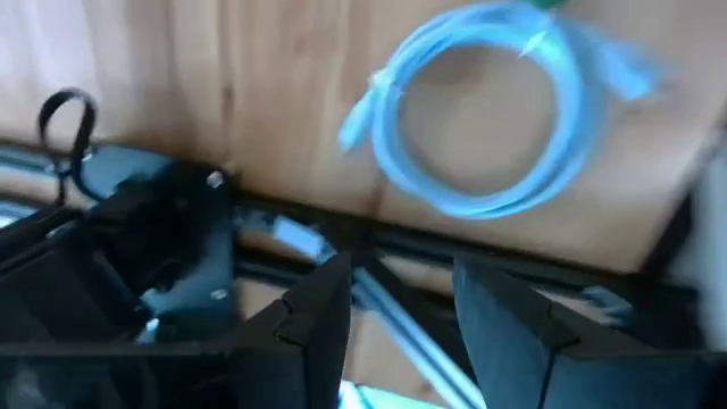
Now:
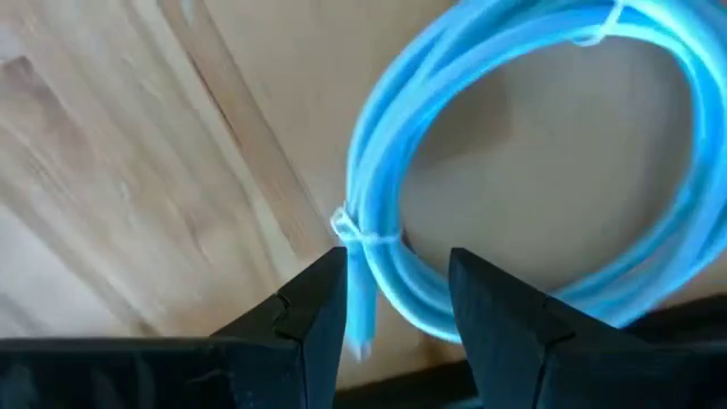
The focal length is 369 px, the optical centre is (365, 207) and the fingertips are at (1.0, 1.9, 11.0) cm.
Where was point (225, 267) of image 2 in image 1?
[298, 78]
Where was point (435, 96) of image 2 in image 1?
[447, 38]
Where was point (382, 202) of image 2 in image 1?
[403, 73]
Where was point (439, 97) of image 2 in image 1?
[448, 40]
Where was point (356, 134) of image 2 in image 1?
[410, 36]
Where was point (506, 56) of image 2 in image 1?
[486, 40]
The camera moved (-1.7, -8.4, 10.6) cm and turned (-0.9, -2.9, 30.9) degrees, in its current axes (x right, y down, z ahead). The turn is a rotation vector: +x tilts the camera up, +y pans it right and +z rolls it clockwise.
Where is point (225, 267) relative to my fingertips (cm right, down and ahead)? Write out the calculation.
Match in image 1: (298, 78)
Lens distortion: small
Corrected for the turn = (298, 78) rotated by (0.9, 2.9, -30.9) degrees = (258, 121)
Shift in y = 121 - 267 = -146 px
Pixels from centre = 121 - 207 = -86 px
Depth = (focal length × move down - pixels from centre × move ahead) / shift = (369 × (-8.4) - (-86) × 10.6) / (-146) = (-3099.6 - (-911.6)) / (-146) = -2188 / (-146) = 15.0 cm
Right of the camera = (x - centre x) × depth / focal length = (225 - 365) × 15.0 / 369 = -5.7 cm
Down from the camera = (y - centre y) × depth / focal length = (267 - 207) × 15.0 / 369 = 2.4 cm
Offset = (right, down, depth) - fingertips = (-5.7, 2.4, 15.0) - (1.0, 1.9, 11.0) = (-6.7, 0.5, 4.0) cm
Is that point where the fingertips would close? no
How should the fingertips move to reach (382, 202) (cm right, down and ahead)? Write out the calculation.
Match in image 1: (403, 73)
Lens distortion: small
Corrected for the turn = (403, 73) rotated by (0.9, 2.9, -30.9) degrees = (345, 61)
Shift in y = 61 - 202 = -141 px
Pixels from centre = 61 - 207 = -146 px
Depth = (focal length × move down - pixels from centre × move ahead) / shift = (369 × (-8.4) - (-146) × 10.6) / (-141) = (-3099.6 - (-1547.6)) / (-141) = -1552 / (-141) = 11.0 cm
Right of the camera = (x - centre x) × depth / focal length = (382 - 365) × 11.0 / 369 = 0.5 cm
Down from the camera = (y - centre y) × depth / focal length = (202 - 207) × 11.0 / 369 = -0.1 cm
Offset = (right, down, depth) - fingertips = (0.5, -0.1, 11.0) - (1.0, 1.9, 11.0) = (-0.5, -2.0, 0.0) cm
Is that point where the fingertips would close? no
